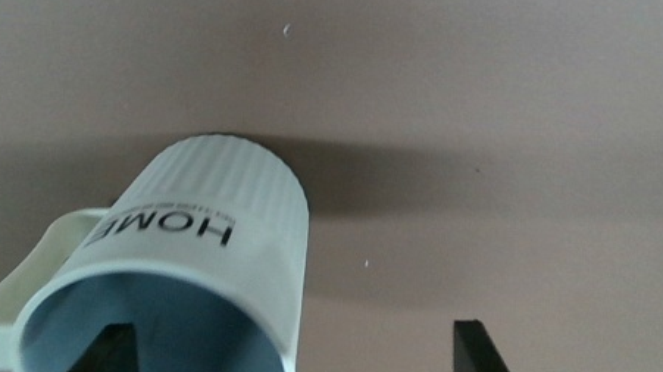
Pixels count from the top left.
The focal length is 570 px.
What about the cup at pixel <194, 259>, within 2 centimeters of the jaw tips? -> No.
